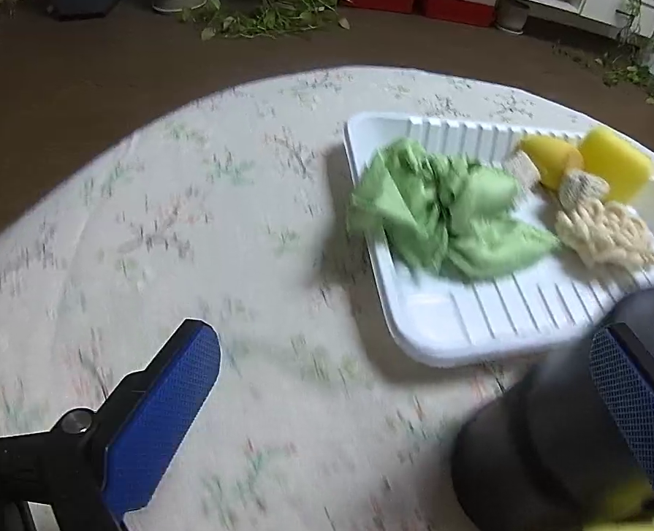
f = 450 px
Of the two, the spot at pixel (53, 2) and the spot at pixel (631, 375), the one nearest the camera is the spot at pixel (631, 375).
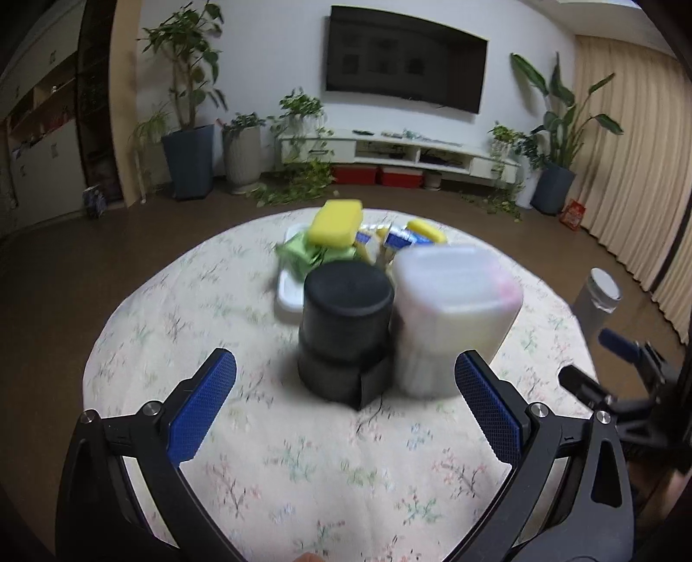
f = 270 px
Of the two, the spot at pixel (339, 196) and the spot at pixel (343, 266), the one nearest the camera is the spot at pixel (343, 266).
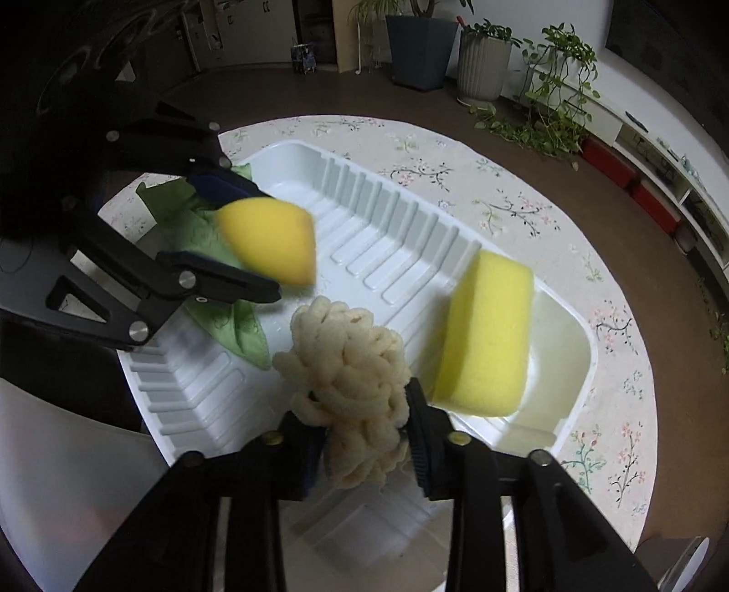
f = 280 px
Of the two, the spot at pixel (464, 109) and the spot at pixel (458, 426), the one nearest the camera is the spot at pixel (458, 426).
